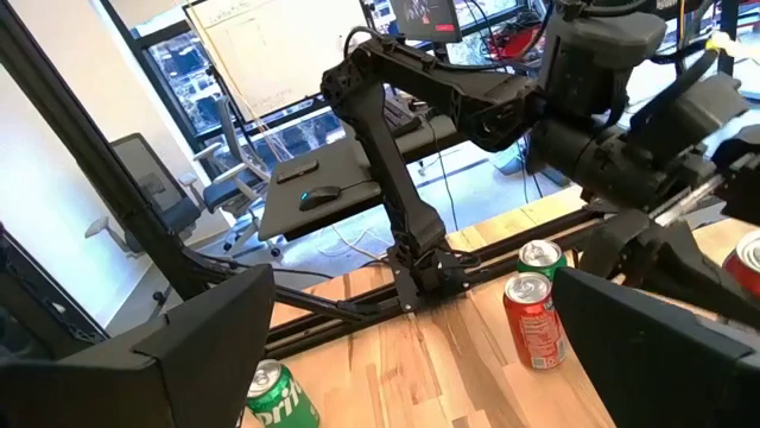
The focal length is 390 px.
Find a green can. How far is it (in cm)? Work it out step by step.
Position in the image: (542, 256)
Endpoints: (519, 252), (566, 264)
Span in the image = sqrt((566 - 519)^2 + (264 - 252)^2) = 49 px
Actual span: about 6.0 cm
Depth = focal length * actual span / span in the image = 390 * 6.0 / 49 = 47.8 cm
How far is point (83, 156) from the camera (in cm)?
48.9
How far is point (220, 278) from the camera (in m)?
0.610
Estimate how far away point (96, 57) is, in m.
2.794
